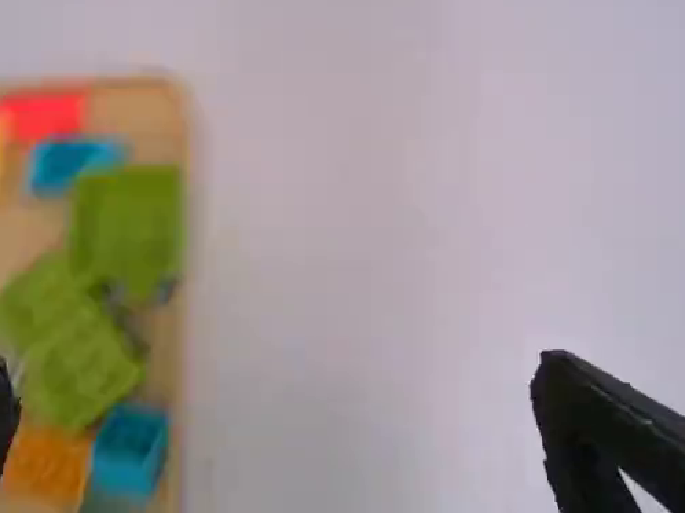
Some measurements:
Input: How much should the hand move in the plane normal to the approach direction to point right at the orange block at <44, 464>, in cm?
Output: 12 cm to the left, 17 cm down
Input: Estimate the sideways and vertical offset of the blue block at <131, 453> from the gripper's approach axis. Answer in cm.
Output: 7 cm to the left, 17 cm down
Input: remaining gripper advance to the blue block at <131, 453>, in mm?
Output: approx. 115 mm
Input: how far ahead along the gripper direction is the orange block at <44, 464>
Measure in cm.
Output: approx. 11 cm
